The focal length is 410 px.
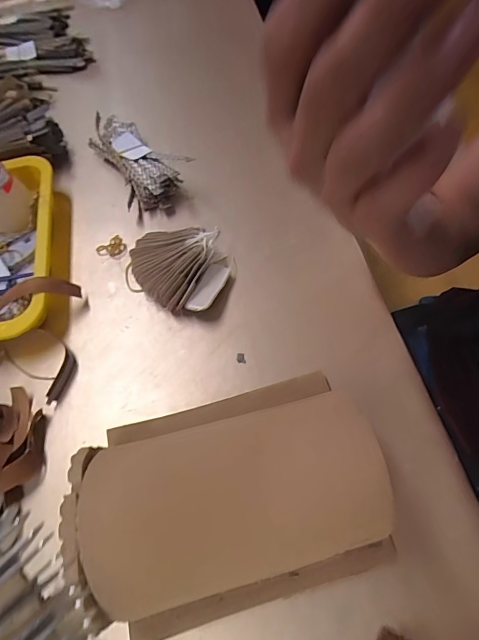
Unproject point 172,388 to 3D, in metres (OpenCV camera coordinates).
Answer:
(-0.065, 0.067, 0.394)

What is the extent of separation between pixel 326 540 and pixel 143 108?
607 mm

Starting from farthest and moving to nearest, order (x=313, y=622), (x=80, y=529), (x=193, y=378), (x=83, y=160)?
1. (x=83, y=160)
2. (x=193, y=378)
3. (x=313, y=622)
4. (x=80, y=529)

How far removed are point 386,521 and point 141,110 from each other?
0.61 metres

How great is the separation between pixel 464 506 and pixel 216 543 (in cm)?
21.4

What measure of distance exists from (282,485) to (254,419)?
60 millimetres

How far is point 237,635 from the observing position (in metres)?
0.30

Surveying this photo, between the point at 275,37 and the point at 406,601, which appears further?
the point at 406,601

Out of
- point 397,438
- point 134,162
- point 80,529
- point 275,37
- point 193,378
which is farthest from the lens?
point 134,162

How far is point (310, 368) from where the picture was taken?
15.50 inches

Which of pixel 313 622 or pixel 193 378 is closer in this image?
pixel 313 622

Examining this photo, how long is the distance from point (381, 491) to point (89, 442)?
258 millimetres

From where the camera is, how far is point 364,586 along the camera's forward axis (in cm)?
30.9

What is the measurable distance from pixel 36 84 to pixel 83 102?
0.07 meters

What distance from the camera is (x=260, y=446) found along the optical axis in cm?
30.7

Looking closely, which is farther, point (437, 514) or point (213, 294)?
point (213, 294)

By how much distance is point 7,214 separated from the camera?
0.48 meters

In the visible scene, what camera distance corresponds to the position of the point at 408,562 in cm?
31.6

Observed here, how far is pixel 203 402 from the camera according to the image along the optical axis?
379 millimetres

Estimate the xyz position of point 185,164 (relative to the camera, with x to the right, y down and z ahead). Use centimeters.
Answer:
(-6.4, -18.2, 47.5)

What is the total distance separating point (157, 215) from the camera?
1.645ft

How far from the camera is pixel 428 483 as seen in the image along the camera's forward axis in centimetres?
34.0

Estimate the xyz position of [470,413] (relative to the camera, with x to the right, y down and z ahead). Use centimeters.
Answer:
(21.6, 8.8, 37.9)
